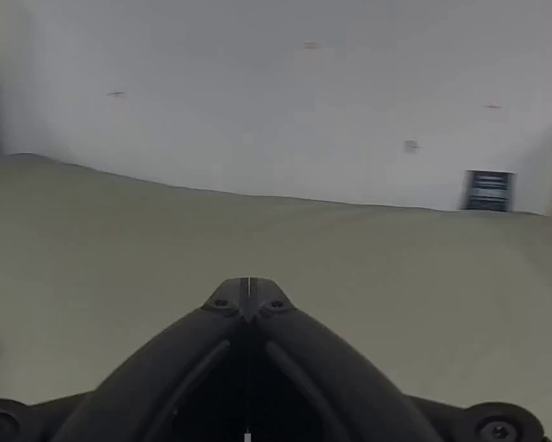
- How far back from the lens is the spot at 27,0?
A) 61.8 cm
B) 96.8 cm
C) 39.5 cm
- B
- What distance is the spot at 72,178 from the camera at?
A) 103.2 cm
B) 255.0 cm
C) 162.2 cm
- A
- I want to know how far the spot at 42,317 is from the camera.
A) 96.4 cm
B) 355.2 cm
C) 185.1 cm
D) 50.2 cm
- D
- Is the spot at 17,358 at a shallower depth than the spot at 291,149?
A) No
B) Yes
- B
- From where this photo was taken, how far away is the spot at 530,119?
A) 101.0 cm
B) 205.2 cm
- A
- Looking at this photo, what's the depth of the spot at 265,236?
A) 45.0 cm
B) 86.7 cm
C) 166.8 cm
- B
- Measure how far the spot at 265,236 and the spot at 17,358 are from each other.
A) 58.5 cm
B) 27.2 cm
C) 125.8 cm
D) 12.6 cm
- A
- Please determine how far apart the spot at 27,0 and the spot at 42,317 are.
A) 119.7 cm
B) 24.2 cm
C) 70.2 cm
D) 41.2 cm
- A
